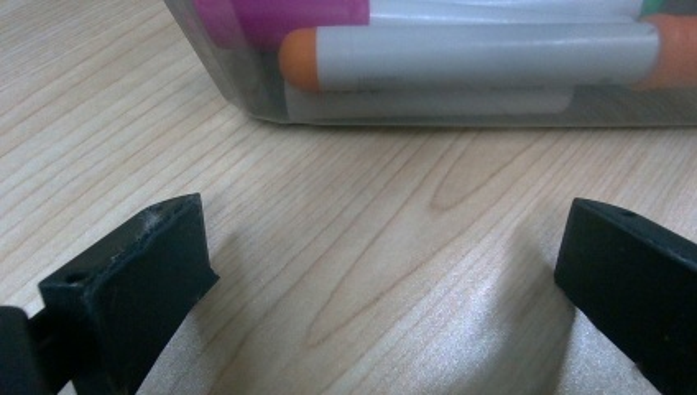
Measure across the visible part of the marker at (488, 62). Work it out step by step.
Physical size: about 1.5 cm
Opposite edges: (488, 24), (488, 85)
Size in the image = 85 - 24 = 61 px
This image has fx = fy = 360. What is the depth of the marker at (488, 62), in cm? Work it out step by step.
Depth = focal length * physical size / size in the image = 360 * 1.5 / 61 = 8.9 cm
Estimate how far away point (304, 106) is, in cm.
10.3
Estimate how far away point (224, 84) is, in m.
0.095
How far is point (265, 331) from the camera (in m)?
0.091
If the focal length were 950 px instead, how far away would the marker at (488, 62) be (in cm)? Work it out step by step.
Depth = focal length * physical size / size in the image = 950 * 1.5 / 61 = 23.4 cm
